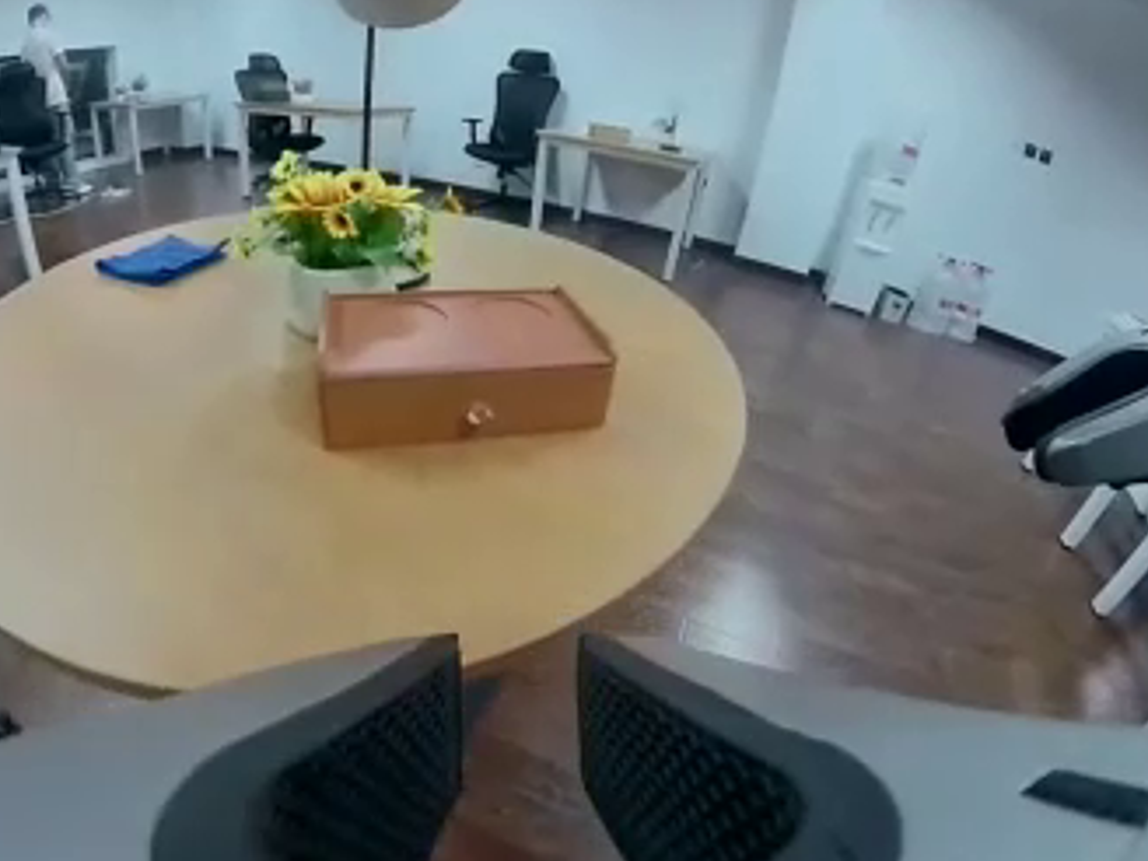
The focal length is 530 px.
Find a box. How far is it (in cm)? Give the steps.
Location: (467, 362)
Edges: (315, 373), (612, 358)
Span in pixels = √((612 − 315)² + (373 − 358)²) = 297 px
True span ≈ 23.0 cm
Distance = focal length × true span / span in pixels = 530 × 23.0 / 297 = 41.0 cm
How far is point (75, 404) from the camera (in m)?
0.39
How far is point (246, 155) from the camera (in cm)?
353.7
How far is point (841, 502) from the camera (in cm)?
150.5
